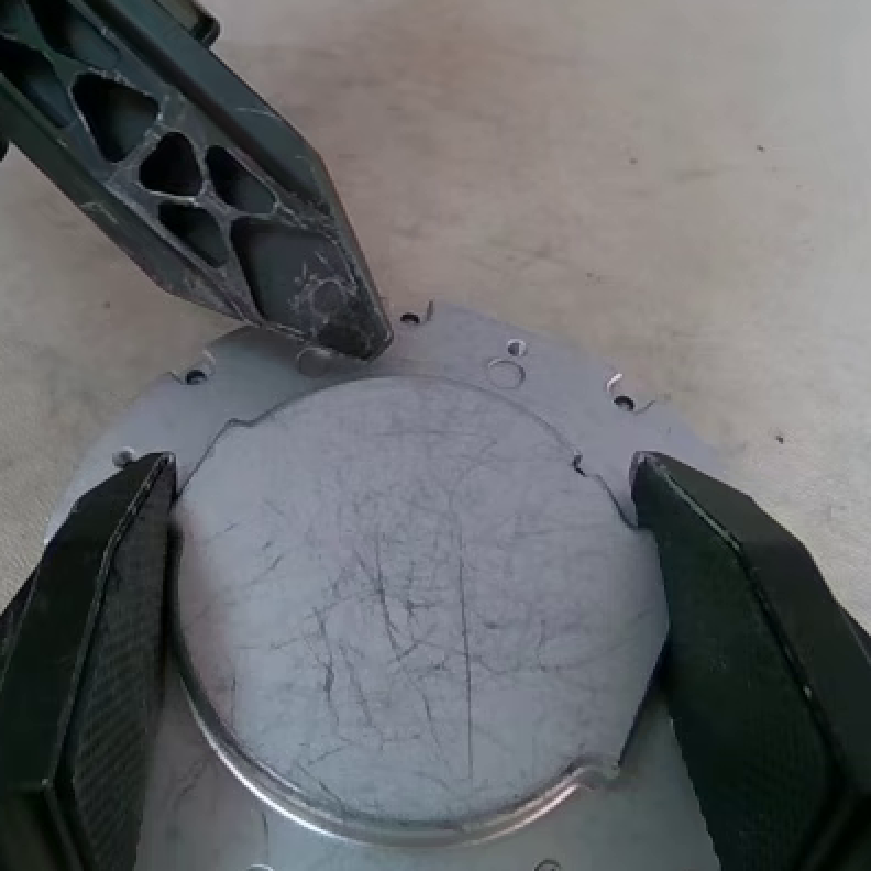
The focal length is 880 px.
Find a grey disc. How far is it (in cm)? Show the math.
Position in the image: (421, 614)
Edge pixels: (179, 610), (663, 610)
Size in the image = 663 - 179 = 484 px
Actual size: about 5.3 cm
Depth = focal length * actual size / size in the image = 880 * 5.3 / 484 = 9.6 cm
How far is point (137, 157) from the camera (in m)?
0.110
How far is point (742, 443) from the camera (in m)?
0.139
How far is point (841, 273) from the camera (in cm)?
16.4
